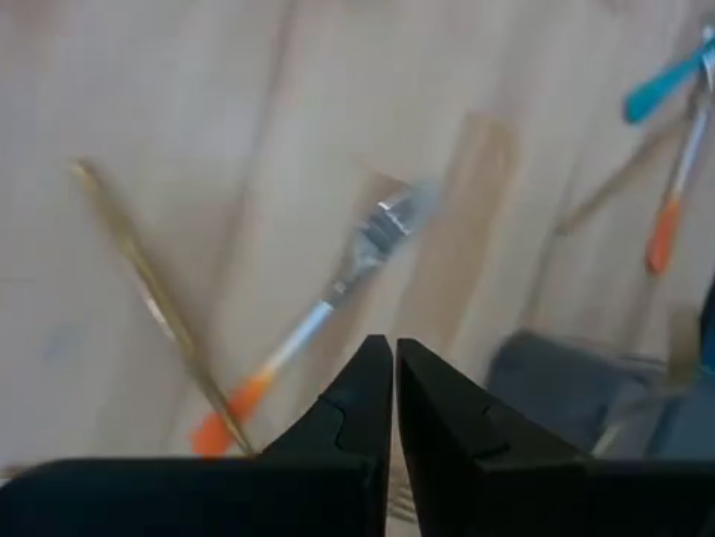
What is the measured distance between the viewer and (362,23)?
0.724 ft

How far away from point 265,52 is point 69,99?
7.9 cm

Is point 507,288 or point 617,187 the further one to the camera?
point 617,187

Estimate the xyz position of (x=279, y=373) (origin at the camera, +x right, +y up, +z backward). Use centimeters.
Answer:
(-3.9, -5.2, -23.8)

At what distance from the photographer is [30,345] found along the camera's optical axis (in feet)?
0.619

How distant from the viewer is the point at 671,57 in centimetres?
31.2

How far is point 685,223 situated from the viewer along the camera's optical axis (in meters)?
0.354

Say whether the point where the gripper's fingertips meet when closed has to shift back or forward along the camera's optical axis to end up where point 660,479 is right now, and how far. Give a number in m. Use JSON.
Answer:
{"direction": "back", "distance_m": 0.075}

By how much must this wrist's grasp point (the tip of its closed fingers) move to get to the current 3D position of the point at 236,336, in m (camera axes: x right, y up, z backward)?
(-0.065, -0.012, -0.115)

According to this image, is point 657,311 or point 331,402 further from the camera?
point 657,311

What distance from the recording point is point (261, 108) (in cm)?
20.9

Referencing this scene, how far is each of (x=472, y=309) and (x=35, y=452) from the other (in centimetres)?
22.7

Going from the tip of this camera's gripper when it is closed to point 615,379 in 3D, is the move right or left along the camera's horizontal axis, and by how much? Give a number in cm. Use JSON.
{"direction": "right", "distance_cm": 11.4}

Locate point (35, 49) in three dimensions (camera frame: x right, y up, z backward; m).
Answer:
(-0.116, 0.079, -0.171)

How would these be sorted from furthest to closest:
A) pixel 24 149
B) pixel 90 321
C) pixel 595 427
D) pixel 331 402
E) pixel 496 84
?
pixel 496 84 > pixel 595 427 > pixel 90 321 > pixel 24 149 > pixel 331 402

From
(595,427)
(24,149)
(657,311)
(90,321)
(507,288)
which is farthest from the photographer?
(657,311)

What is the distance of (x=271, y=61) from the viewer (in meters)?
0.207

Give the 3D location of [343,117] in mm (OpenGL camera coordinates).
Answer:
(-7, 71, -226)

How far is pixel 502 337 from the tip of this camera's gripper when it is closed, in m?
0.206

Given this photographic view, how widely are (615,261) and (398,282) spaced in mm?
170

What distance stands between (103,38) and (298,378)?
169 millimetres

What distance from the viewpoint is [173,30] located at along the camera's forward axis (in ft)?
0.618

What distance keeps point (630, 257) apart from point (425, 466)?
314 mm

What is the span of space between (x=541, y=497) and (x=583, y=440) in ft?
0.702

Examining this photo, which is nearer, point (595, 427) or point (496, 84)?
point (595, 427)

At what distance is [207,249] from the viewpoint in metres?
0.211

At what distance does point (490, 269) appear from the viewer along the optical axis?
283mm
